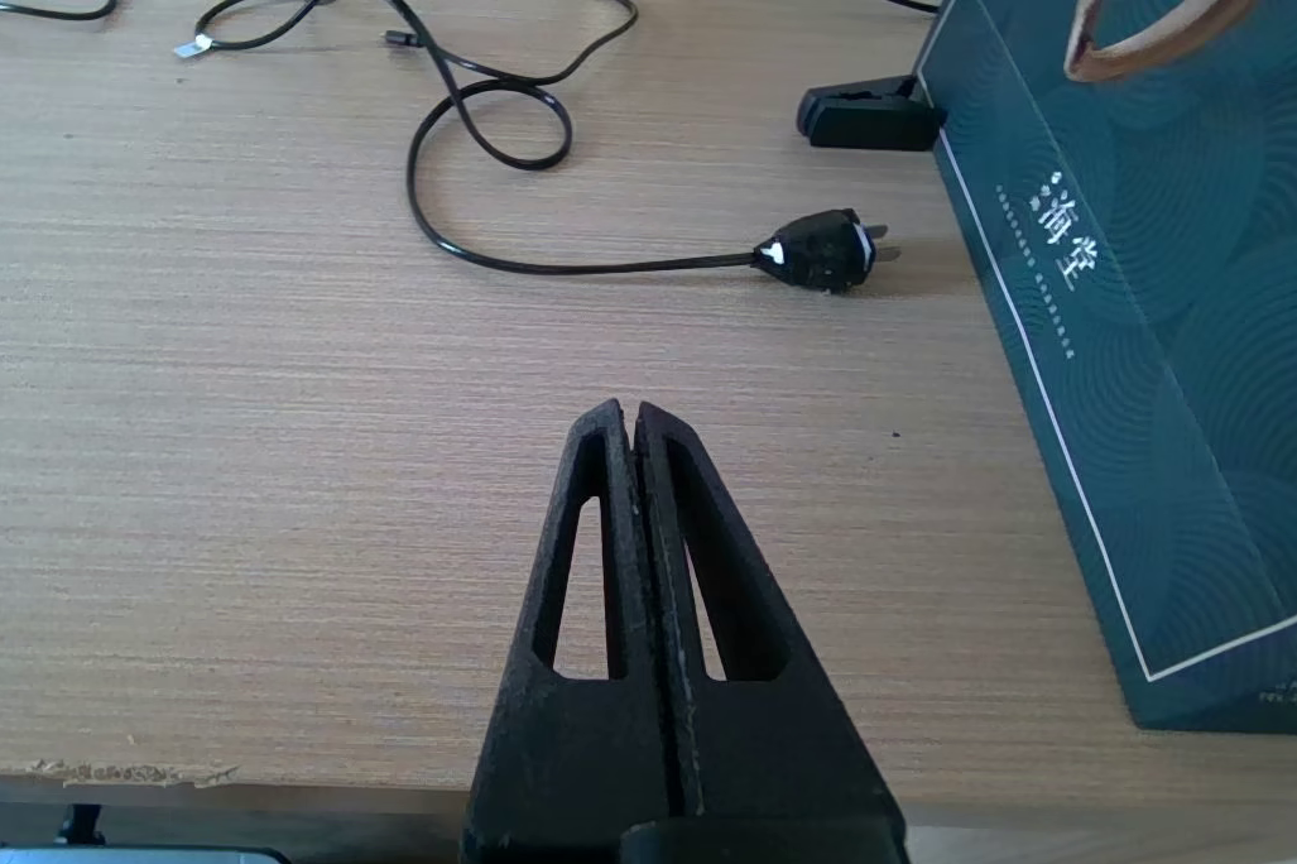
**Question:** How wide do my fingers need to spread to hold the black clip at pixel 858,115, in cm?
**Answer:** Approximately 3.0 cm

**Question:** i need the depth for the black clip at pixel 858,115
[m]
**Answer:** Approximately 0.361 m

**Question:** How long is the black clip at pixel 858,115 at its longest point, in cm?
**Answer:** Approximately 6.4 cm

